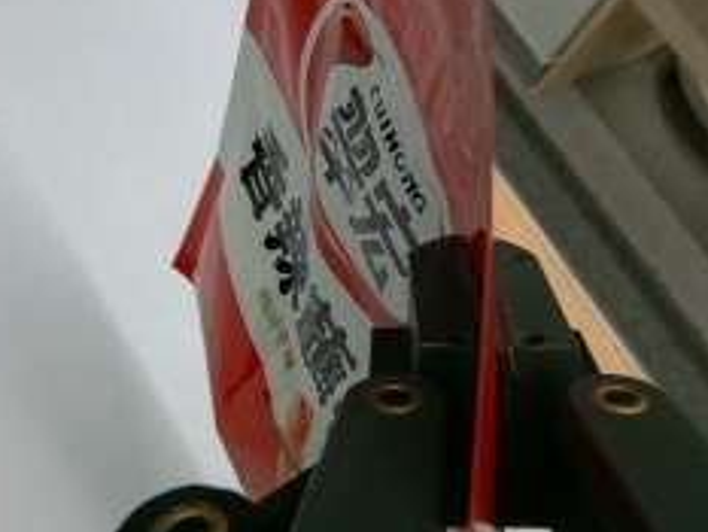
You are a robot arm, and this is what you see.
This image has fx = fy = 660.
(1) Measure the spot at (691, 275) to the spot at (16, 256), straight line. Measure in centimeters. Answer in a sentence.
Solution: Going straight from the spot at (691, 275) to the spot at (16, 256) covers 148 centimeters.
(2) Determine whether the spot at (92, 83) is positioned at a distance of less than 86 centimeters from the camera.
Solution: yep
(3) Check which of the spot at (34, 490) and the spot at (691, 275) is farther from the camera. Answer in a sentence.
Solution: Between the spot at (691, 275) and the spot at (34, 490), the one that lies farther from the camera is the spot at (691, 275).
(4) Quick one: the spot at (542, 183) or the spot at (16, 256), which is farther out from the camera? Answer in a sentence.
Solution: In this photo, of the spot at (16, 256) and the spot at (542, 183), the more distant one is the spot at (542, 183).
